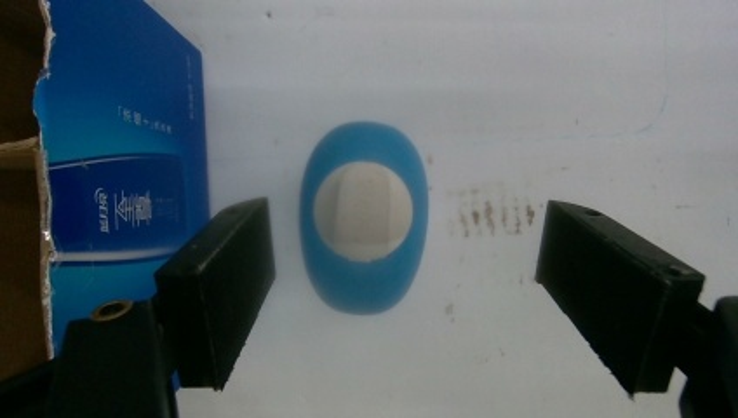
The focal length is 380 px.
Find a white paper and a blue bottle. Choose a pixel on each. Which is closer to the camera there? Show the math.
White paper: pixel (523, 103), depth ~ 30.7 cm
Blue bottle: pixel (364, 229), depth ~ 11.8 cm
Depths: 11.8 < 30.7
Closer: blue bottle
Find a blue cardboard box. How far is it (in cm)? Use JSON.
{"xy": [131, 175], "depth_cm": 20.6}
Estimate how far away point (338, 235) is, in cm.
12.0
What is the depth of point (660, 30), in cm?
30.4
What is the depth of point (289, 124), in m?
0.31
